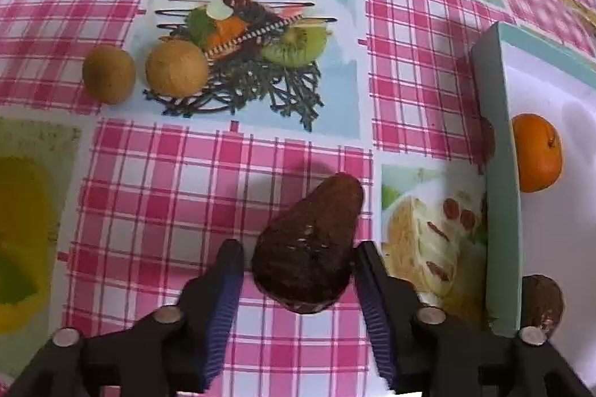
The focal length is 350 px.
How wide should I open the fingers to get around the dark avocado seen at (310, 249)? Measure in mm. Answer: 31 mm.
How far is the checked cloth seen at (199, 166) from me, looking through this camera? Measure in mm. Answer: 137 mm.
How far is the tray seen at (498, 212) located from the dark avocado seen at (310, 249)? Measure in mm. Answer: 96 mm.
Find which of the dark avocado seen at (310, 249) and the tray seen at (498, 212) lies farther from the camera. Answer: The tray.
